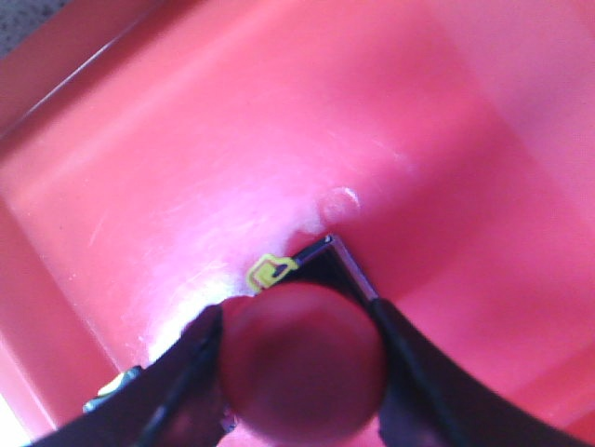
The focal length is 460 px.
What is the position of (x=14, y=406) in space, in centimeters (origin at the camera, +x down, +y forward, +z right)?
(6.8, 16.3, -9.9)

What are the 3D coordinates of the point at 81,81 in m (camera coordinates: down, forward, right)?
(-0.052, 0.183, -0.084)

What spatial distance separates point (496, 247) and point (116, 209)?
0.479 ft

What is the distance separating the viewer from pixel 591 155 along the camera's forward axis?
159mm

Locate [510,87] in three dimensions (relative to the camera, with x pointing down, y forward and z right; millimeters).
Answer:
(-44, 162, 76)

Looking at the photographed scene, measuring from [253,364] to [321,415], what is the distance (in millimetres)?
18

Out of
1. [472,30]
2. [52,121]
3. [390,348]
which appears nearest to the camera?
[390,348]

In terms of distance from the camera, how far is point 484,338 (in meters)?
0.167

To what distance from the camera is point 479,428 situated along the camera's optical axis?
0.064 meters

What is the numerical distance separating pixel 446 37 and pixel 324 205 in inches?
2.91

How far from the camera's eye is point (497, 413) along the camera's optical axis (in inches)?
2.68

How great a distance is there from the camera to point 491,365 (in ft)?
0.547

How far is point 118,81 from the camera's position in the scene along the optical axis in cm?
18.2

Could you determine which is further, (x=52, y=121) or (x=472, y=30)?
(x=52, y=121)

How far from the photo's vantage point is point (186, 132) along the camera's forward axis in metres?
0.180

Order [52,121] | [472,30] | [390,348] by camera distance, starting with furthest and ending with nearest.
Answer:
[52,121] > [472,30] > [390,348]

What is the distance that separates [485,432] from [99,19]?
169 mm

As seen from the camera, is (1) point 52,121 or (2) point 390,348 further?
(1) point 52,121

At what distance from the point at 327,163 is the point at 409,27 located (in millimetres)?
57

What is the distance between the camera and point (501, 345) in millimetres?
166

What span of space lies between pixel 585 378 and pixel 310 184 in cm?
11.9

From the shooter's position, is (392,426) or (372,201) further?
(372,201)

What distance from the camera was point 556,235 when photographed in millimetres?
162
